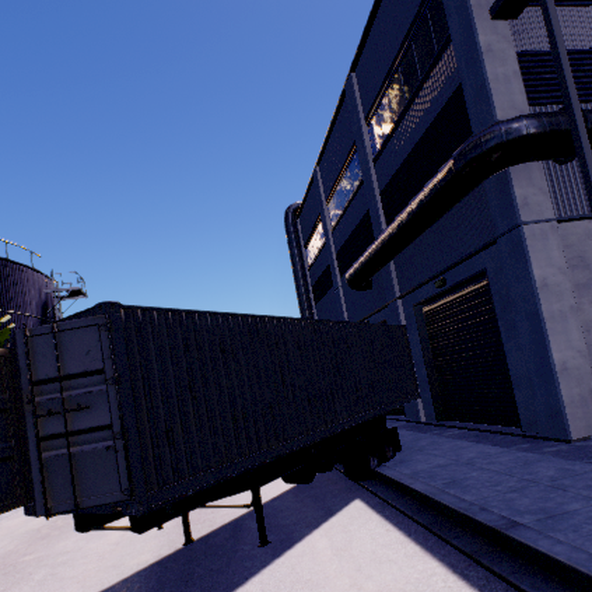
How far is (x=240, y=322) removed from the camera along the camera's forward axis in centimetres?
728

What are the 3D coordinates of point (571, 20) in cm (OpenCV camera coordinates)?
(721, -710, 1230)

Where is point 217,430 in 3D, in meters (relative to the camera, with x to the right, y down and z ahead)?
(-1.11, 1.93, 6.23)

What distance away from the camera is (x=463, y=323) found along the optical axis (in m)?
14.3

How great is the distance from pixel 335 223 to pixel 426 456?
17737mm

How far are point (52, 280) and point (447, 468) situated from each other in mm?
28600

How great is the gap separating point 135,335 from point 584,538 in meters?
5.60

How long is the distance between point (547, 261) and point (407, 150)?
7.40 metres

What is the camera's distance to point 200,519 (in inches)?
363

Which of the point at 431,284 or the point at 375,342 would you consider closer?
the point at 375,342

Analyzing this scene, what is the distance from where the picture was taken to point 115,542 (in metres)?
8.69

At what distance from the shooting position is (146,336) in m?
5.65

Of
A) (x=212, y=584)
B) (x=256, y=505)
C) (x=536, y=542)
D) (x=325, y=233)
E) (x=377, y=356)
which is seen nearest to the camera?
(x=536, y=542)

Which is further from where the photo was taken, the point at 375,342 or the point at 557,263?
the point at 375,342

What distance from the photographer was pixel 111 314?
17.2ft

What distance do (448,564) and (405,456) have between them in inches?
223

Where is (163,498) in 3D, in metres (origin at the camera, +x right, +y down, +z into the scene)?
(-1.57, 2.42, 5.13)

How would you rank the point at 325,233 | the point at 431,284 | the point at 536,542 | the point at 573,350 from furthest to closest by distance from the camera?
the point at 325,233 > the point at 431,284 > the point at 573,350 > the point at 536,542

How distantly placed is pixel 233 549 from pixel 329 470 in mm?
4831

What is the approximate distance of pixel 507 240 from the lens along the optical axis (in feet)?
36.1

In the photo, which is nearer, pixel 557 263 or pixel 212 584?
pixel 212 584

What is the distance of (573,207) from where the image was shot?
11.1 m

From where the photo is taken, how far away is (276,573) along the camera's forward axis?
5737 millimetres
